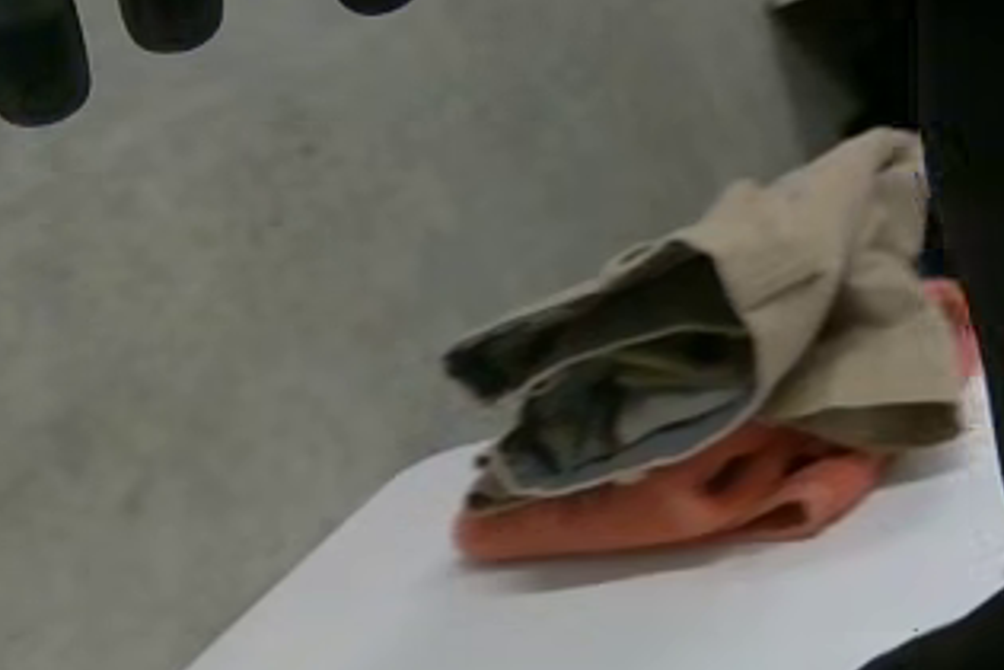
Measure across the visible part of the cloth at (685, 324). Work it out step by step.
Real size ~ 21.0 cm
Opposite edges: (447, 365), (918, 285)
Size in the image = sqrt((918 - 447)**2 + (365 - 285)**2) = 478 px
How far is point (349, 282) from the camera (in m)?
0.965
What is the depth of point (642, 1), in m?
1.361
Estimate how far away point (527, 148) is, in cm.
116.2
